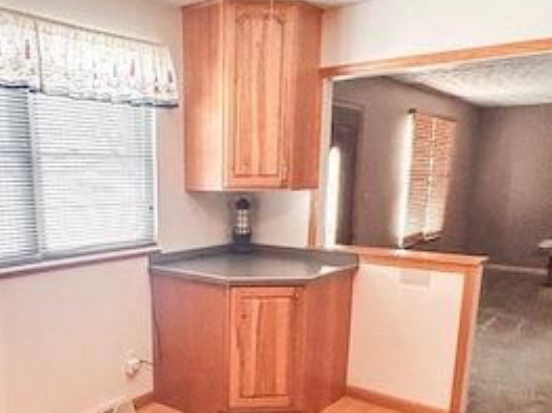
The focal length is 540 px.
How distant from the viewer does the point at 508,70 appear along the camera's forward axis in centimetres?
497

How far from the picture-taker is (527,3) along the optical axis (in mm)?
2992

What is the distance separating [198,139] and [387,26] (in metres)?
1.23

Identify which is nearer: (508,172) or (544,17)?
(544,17)

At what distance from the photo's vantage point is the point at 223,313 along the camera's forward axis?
9.52 ft

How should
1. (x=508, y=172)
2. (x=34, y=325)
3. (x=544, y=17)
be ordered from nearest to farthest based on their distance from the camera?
1. (x=34, y=325)
2. (x=544, y=17)
3. (x=508, y=172)

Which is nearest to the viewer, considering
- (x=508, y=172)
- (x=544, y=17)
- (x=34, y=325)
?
(x=34, y=325)

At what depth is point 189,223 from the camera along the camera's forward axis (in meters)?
3.46

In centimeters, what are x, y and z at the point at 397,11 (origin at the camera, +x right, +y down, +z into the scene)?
(63, -103, 335)

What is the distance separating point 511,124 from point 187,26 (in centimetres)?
590

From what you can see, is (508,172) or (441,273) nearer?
(441,273)

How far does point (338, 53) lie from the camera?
352 cm

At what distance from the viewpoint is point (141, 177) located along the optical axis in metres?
3.18

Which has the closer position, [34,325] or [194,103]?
[34,325]

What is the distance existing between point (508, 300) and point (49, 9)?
18.7ft

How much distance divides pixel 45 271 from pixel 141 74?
1.19 meters

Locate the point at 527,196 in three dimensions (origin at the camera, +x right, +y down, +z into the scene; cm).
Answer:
(328, -4, 795)

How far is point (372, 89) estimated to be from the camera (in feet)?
16.7

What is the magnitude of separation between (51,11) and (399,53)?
6.15ft

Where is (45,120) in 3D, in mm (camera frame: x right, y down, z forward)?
(-1151, -407, 2631)

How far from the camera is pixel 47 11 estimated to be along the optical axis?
2595 millimetres

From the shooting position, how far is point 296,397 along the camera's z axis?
3.01 meters

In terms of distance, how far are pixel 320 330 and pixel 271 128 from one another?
1209 mm
